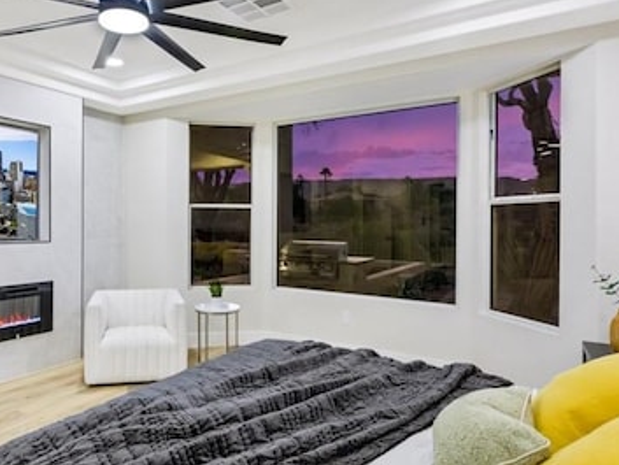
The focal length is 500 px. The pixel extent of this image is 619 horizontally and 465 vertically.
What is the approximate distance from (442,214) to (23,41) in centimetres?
400

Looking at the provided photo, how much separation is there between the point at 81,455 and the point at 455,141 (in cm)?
428

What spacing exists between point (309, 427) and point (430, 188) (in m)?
3.60

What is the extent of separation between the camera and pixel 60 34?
11.7ft

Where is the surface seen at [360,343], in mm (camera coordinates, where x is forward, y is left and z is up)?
(5264, -468, -1120)

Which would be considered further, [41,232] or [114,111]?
[114,111]

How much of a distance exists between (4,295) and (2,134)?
143cm

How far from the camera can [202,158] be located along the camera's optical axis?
560 centimetres

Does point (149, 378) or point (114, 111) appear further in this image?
point (114, 111)

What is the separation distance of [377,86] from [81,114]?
285 centimetres

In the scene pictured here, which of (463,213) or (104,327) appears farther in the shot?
(463,213)

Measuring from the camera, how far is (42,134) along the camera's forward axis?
435 cm

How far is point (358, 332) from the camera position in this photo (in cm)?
529

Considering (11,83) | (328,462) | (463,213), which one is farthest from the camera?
(463,213)

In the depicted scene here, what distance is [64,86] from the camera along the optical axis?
4.44 metres

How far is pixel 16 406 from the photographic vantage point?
3.42 m

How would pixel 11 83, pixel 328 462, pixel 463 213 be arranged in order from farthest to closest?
1. pixel 463 213
2. pixel 11 83
3. pixel 328 462

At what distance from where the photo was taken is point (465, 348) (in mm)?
4734

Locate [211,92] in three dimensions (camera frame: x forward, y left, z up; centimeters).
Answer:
(465, 96, 134)

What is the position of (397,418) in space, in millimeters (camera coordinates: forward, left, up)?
(1930, -301, -681)

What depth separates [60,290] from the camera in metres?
4.47

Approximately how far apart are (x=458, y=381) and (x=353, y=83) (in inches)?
109

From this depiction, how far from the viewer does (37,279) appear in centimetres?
424
